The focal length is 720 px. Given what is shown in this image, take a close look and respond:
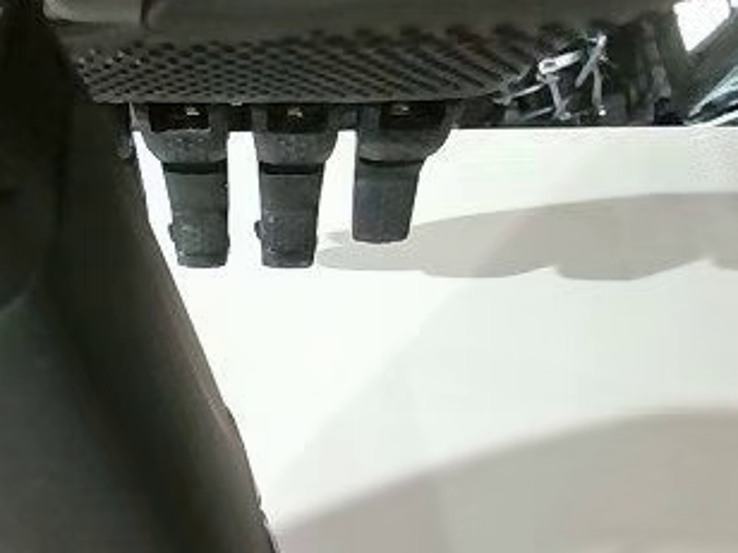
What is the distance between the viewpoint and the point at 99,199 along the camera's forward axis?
0.177 ft

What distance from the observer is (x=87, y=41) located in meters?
0.07

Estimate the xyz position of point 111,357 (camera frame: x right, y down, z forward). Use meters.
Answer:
(-0.020, 0.006, 0.053)

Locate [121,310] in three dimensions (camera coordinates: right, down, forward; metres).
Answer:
(-0.019, 0.002, 0.054)

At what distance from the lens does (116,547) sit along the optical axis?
5.7cm

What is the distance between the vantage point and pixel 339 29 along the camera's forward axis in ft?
0.22

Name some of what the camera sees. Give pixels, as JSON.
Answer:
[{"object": "plain white panel", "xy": [612, 515]}]

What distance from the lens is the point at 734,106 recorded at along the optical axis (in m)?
0.55

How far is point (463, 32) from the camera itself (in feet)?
0.23

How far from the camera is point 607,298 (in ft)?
1.00

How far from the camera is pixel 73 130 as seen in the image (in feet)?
0.17
